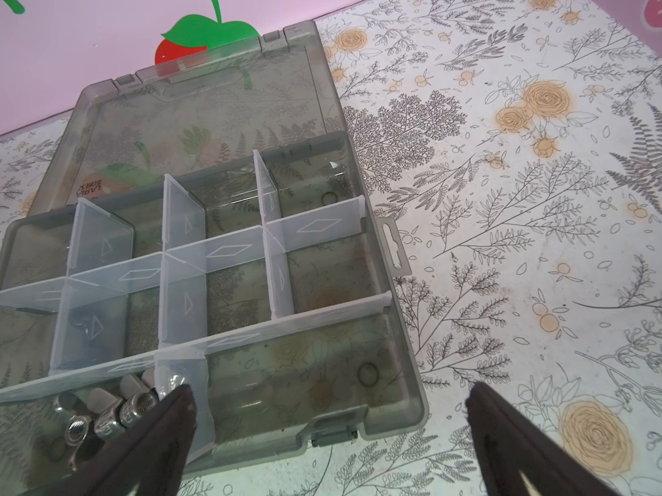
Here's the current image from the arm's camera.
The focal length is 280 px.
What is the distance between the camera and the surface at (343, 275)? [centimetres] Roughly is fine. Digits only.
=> 23
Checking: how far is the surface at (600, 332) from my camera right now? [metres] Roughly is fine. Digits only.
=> 0.19
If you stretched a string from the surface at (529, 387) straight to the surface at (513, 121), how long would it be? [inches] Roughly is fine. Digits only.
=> 9
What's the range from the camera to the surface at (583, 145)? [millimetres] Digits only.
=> 244
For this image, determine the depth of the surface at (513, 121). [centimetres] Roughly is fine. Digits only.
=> 26
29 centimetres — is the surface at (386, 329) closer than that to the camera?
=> yes
